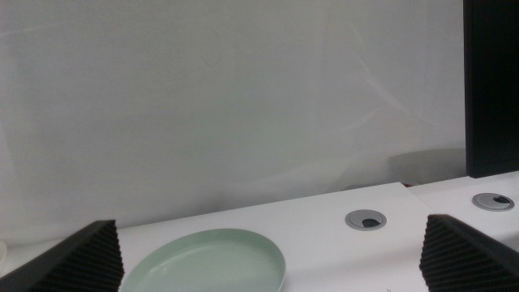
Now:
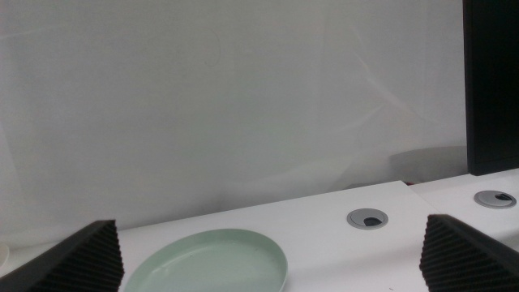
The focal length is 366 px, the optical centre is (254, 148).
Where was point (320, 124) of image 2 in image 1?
[320, 125]
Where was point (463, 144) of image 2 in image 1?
[462, 147]
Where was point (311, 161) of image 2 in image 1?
[310, 161]
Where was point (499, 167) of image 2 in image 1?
[497, 169]
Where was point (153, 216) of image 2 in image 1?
[152, 216]
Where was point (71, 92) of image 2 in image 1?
[71, 90]
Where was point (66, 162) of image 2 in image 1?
[65, 160]
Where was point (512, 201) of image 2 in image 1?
[511, 204]
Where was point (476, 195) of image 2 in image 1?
[474, 197]
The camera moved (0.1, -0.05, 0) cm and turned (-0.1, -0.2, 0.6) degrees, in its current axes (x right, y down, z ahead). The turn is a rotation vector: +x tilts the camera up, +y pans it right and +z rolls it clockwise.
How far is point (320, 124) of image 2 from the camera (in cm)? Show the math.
In image 1: (320, 125)
Lens distortion: small
With the camera's turn undone = (320, 125) rotated by (0.1, 0.2, -0.6) degrees = (321, 124)
Disparity in x = 321 - 320 = 1 px, too small to triangulate
Depth by eye ≈ 61.9 cm
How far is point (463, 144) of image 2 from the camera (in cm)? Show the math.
In image 1: (462, 147)
Lens distortion: small
With the camera's turn undone = (462, 147) rotated by (0.1, 0.2, -0.6) degrees = (464, 144)
Disparity in x = 464 - 463 = 1 px, too small to triangulate
Depth by eye ≈ 69.3 cm
